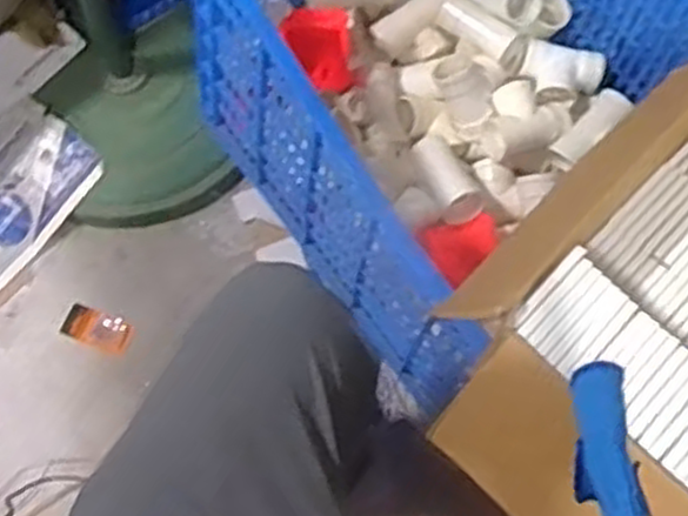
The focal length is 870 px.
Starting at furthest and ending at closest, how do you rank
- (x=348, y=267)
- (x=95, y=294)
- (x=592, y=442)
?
(x=95, y=294) → (x=348, y=267) → (x=592, y=442)

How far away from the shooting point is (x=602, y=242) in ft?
2.473

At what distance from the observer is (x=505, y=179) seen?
1136 mm

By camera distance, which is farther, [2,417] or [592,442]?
[2,417]

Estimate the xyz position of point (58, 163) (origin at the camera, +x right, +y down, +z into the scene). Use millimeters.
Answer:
(-412, -136, 1252)

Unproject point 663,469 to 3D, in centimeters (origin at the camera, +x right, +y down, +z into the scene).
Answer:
(21.6, 14.3, 59.0)

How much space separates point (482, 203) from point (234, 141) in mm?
391

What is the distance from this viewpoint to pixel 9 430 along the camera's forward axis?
114.4 centimetres

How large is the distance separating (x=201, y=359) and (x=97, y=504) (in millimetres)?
132

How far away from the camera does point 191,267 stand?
1268mm

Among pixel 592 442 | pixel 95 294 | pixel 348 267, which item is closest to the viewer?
pixel 592 442

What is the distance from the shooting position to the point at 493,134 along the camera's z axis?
1.129 metres

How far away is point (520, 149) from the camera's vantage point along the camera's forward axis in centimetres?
112.8

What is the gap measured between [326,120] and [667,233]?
37.9 centimetres

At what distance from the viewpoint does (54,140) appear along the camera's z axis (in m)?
1.258

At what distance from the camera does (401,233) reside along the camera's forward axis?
3.192ft

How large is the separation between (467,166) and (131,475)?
668 millimetres

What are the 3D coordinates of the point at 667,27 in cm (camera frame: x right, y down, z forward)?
(38.5, -27.5, 103.5)

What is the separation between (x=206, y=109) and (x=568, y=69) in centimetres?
50.8

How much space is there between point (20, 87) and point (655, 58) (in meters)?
0.876

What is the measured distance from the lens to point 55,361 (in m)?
1.186

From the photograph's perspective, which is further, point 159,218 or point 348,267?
point 159,218
